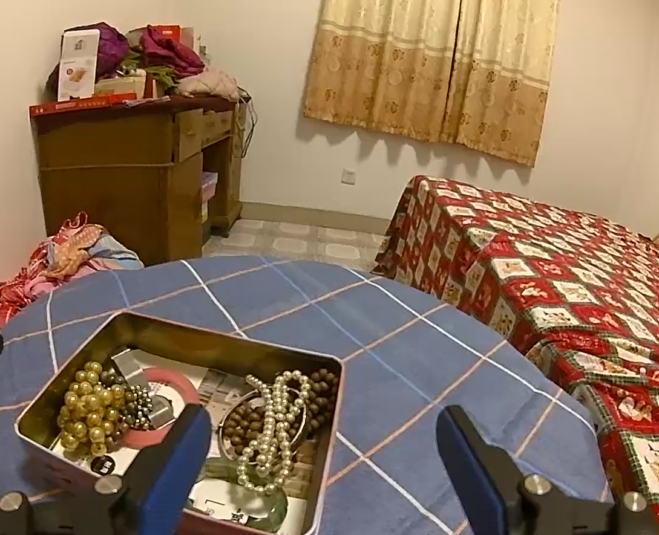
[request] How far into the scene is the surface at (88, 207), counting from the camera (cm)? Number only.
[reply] 113.4
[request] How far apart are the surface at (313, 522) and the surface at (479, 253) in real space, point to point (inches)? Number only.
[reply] 28.6
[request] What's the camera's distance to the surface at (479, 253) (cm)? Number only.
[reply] 77.3
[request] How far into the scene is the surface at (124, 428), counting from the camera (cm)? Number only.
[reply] 21.3
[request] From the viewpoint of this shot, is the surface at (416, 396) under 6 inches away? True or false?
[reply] false
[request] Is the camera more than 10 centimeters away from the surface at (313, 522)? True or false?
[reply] true
